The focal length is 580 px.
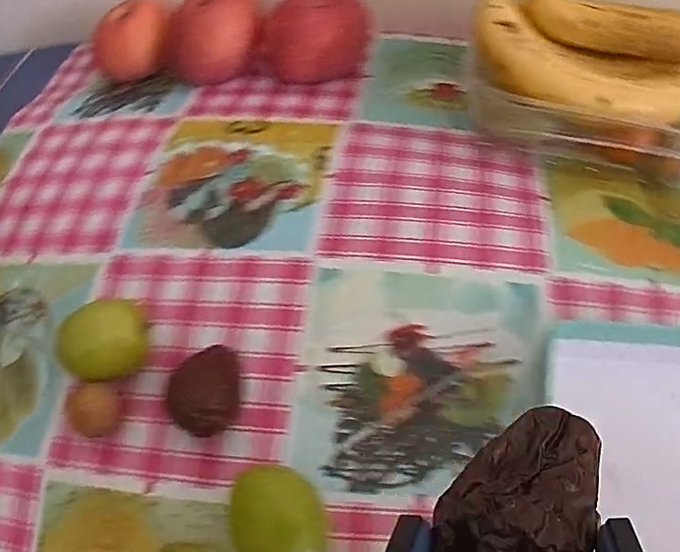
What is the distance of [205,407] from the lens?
0.236 m

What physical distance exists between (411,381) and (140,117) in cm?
28.7

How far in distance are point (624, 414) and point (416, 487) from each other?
10.7cm

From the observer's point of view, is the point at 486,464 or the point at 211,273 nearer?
the point at 486,464

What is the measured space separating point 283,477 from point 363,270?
0.126m

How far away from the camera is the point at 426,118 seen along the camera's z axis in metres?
0.389

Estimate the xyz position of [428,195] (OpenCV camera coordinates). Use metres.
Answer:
(0.050, -0.048, 0.332)

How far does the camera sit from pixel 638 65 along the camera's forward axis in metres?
0.332

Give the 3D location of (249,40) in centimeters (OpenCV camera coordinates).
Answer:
(-7.7, -17.7, 40.6)

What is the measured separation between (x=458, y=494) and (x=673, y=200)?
30.9 centimetres

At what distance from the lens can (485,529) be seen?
10.4 cm

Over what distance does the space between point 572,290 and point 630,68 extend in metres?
0.170

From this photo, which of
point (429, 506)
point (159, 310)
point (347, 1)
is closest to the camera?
point (429, 506)

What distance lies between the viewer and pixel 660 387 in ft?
0.817

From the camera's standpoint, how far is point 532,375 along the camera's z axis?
26.3 cm

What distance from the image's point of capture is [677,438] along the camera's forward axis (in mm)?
232

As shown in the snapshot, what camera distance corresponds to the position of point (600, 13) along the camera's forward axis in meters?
0.315

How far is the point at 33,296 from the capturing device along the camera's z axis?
313mm

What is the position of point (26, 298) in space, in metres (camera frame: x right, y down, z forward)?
(-0.194, 0.004, 0.313)

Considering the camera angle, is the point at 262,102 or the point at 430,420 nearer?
the point at 430,420

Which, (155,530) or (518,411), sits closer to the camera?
(155,530)

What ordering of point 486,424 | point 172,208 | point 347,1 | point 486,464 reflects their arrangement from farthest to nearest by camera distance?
point 347,1
point 172,208
point 486,424
point 486,464

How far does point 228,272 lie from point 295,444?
104mm
